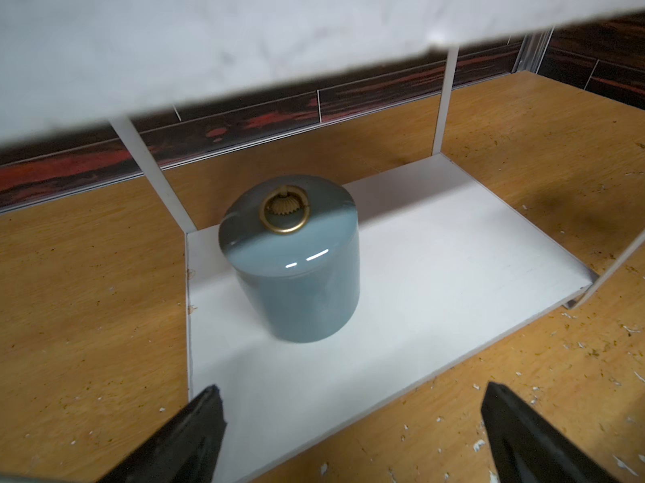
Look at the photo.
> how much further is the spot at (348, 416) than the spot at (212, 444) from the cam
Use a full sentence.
The additional distance from the camera to the spot at (348, 416), beyond the spot at (212, 444), is 5.2 centimeters.
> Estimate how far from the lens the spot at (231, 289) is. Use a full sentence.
The distance from the camera to the spot at (231, 289) is 21.8 centimeters.
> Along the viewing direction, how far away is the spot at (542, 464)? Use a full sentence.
The spot at (542, 464) is at a depth of 6.1 centimeters.
